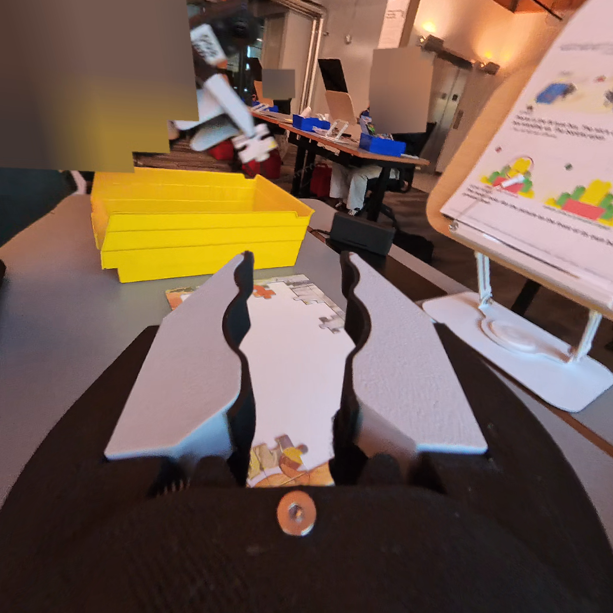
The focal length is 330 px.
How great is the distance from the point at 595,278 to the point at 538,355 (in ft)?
0.553

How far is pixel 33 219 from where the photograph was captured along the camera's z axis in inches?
12.91

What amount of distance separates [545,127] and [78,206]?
74.1cm

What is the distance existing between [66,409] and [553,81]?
0.616 metres

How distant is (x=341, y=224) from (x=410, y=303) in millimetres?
603

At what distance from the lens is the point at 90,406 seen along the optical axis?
7.2 cm

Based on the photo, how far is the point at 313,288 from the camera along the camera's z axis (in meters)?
0.510

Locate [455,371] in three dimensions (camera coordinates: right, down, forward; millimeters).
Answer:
(35, 15, 81)

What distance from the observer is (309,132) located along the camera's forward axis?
2.668 meters

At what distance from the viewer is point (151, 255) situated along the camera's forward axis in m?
0.422

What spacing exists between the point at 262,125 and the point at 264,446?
0.908 feet

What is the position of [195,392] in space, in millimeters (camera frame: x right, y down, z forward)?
(-25, 18, 75)

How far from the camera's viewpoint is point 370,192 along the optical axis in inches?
127.96

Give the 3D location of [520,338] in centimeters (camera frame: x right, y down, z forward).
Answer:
(30.7, 4.3, 48.5)

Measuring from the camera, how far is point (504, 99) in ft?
1.399

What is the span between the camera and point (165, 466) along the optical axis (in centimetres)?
6.3

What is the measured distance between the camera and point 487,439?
0.220ft

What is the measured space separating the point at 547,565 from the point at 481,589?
0.013 meters
